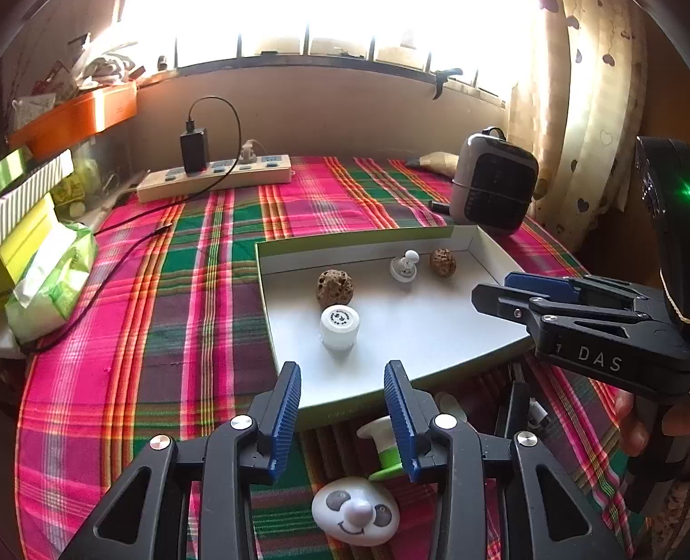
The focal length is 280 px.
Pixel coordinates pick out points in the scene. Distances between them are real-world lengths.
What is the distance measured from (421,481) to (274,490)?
0.101 m

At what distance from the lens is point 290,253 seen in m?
0.236

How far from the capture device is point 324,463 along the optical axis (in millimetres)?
133

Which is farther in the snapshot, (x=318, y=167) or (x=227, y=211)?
(x=318, y=167)

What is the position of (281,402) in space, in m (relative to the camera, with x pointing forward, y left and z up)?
(0.085, 0.021, -0.041)

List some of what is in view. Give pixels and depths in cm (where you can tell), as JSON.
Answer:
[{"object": "tissue pack", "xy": [50, 279]}, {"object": "small white knob", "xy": [404, 266], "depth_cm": 24.0}, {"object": "white capped jar", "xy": [338, 327], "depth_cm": 18.3}]

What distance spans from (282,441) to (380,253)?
0.708 feet

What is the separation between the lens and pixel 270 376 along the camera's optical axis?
0.561ft

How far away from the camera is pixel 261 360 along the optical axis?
179mm

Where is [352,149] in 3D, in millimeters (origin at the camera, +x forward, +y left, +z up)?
(585, -19, 299)

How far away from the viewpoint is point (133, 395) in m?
0.140

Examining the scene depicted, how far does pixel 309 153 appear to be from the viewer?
569mm

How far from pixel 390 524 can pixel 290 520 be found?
0.053 m

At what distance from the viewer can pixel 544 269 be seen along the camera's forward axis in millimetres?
317

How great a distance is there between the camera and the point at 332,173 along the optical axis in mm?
458

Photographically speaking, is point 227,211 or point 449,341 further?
point 227,211

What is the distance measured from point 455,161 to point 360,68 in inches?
11.18
